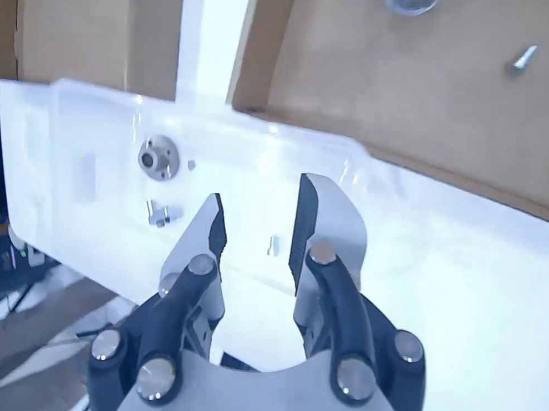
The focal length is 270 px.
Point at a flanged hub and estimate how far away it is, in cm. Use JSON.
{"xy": [159, 159], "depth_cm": 31.7}
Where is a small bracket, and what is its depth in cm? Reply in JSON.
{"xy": [164, 213], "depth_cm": 34.0}
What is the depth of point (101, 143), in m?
0.366
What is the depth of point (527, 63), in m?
0.193
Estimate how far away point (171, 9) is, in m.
0.265
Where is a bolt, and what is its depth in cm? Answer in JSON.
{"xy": [523, 56], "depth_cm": 19.1}
